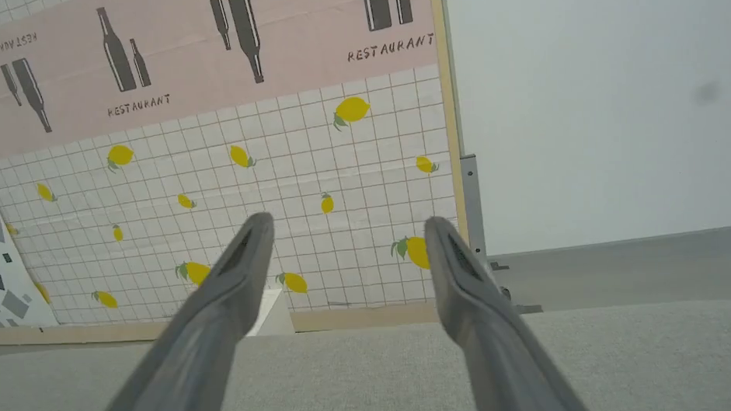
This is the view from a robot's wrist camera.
The point at (614, 367) sits 0.329 metres from the camera.
Of the point at (492, 53) and the point at (193, 10), the shallower in depth is the point at (193, 10).
The depth of the point at (433, 360) is 0.368 metres.
Looking through the camera, the point at (345, 370) is about 0.372 metres away.
Compared with the point at (429, 357), the point at (123, 22) is farther from the lens by 0.402 metres.
A string stretched from the point at (345, 370) to the point at (123, 22) would measure 0.853 metres.
